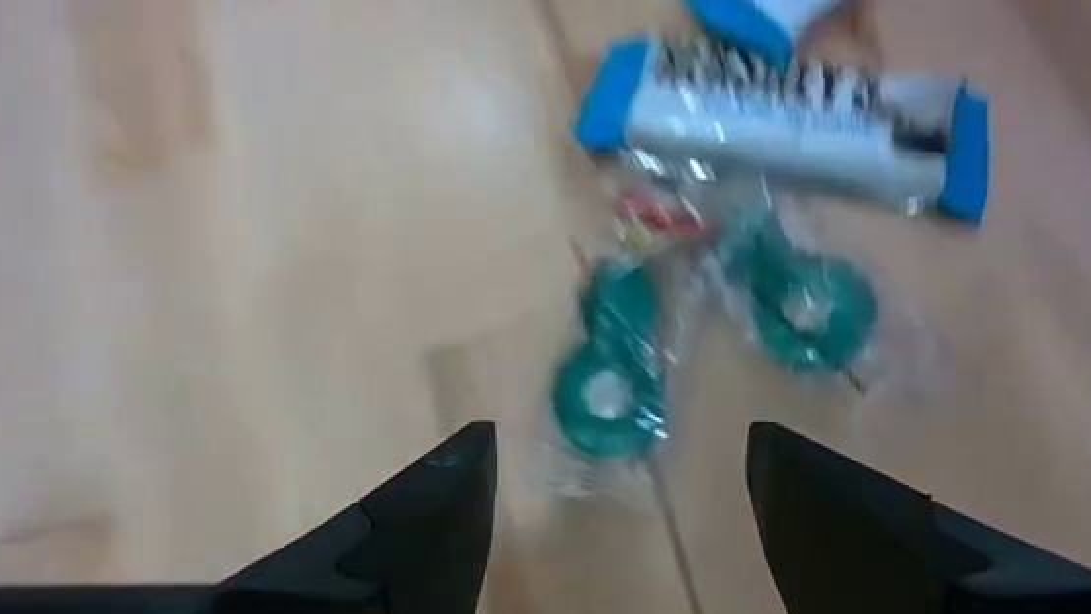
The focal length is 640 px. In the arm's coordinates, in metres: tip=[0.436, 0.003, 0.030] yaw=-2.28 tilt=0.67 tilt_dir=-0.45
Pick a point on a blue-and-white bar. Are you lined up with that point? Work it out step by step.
Blue-and-white bar: at (796, 106)
Spot straight below the gripper: (655, 473)
Error right in the picture ≈ 0.035 m
Error up in the picture ≈ 0.079 m
Picture right, in the arm's axes = (cos(yaw), sin(yaw)) = (cos(-2.28), sin(-2.28)) = (-0.651, -0.759)
Picture up, in the arm's axes = (-sin(yaw), cos(yaw)) = (0.759, -0.651)
Move = error right × picture right + error up × picture up = 0.035 × (-0.651, -0.759) + 0.079 × (0.759, -0.651) = (0.037, -0.078) m
Goal = tip + move = (0.436, 0.003) + (0.037, -0.078) = (0.473, -0.075) m
Distance to move = √(0.037² + (-0.078)²) = 0.086 m
Lined up (within 0.02 m)? 0.086 ≥ 0.02, so no
